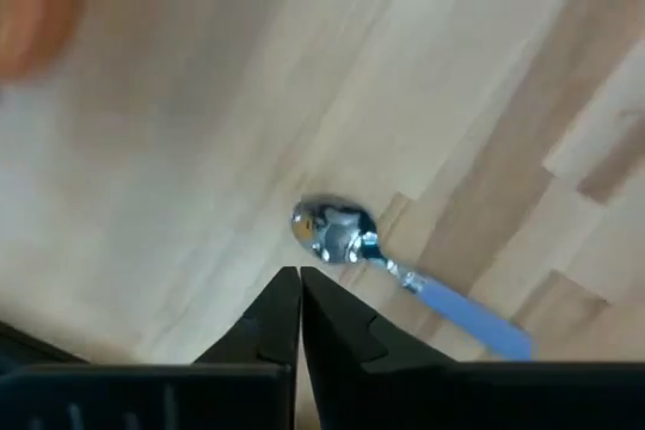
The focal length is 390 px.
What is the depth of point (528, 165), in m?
0.196
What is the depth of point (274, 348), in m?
0.062
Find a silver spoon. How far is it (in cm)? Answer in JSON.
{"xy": [332, 225], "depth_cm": 19.5}
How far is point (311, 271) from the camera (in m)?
0.103
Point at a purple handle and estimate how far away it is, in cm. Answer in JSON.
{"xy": [490, 329], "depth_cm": 21.9}
